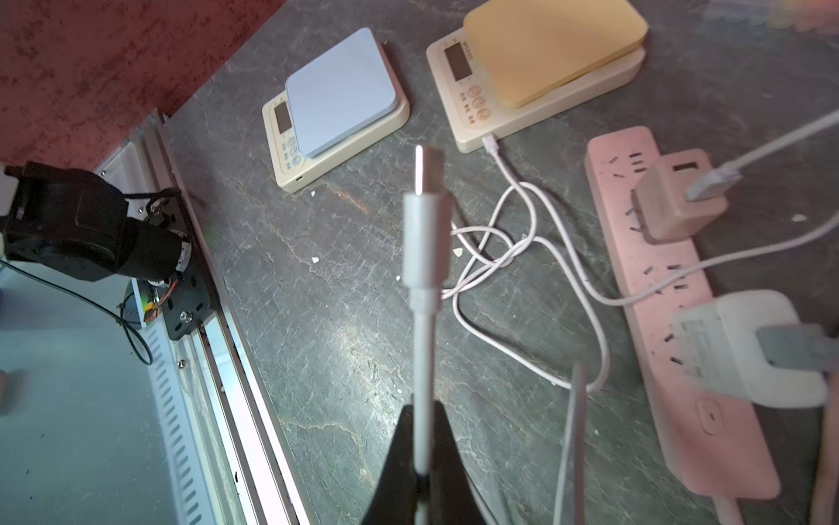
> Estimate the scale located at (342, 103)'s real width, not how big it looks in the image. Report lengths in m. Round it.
0.18
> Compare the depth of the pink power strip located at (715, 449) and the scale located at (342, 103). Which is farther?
scale
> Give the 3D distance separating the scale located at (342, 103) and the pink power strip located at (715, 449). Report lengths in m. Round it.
0.40
